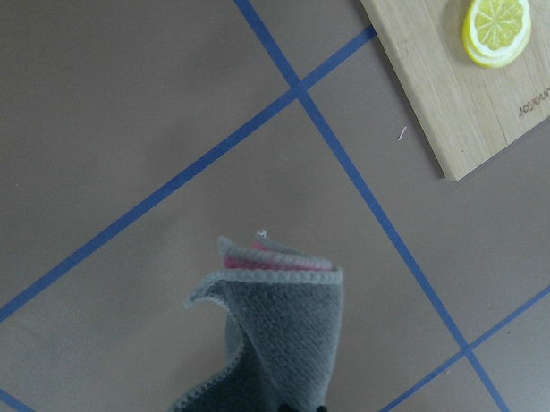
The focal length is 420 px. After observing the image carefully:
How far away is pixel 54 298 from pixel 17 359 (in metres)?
0.074

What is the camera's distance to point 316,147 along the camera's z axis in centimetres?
38.2

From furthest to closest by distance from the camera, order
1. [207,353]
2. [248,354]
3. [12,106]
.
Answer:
1. [207,353]
2. [12,106]
3. [248,354]

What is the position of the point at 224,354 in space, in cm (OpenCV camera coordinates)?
(-5.2, 15.5, 43.5)

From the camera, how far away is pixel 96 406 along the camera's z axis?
420 mm

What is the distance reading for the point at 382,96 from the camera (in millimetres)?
381

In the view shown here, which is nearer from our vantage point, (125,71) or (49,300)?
(125,71)

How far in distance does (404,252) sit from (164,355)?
0.891 feet

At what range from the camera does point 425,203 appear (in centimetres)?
43.1

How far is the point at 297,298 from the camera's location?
169 mm

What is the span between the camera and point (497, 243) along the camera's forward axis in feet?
1.550

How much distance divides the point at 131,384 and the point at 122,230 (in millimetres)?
171

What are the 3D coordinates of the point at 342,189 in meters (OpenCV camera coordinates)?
(0.065, -0.016, 0.403)

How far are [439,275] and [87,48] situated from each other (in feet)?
1.352

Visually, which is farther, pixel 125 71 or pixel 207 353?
pixel 207 353

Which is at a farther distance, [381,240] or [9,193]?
[381,240]

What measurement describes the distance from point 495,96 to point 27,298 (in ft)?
1.526

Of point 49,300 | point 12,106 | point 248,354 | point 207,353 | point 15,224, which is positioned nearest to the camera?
point 248,354

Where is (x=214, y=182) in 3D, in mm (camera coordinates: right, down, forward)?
(-54, -21, 370)

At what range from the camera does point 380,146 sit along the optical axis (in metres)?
0.397

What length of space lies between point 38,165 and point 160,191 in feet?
0.317

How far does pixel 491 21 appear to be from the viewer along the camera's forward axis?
34.6 centimetres

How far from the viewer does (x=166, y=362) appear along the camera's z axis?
42.2 cm
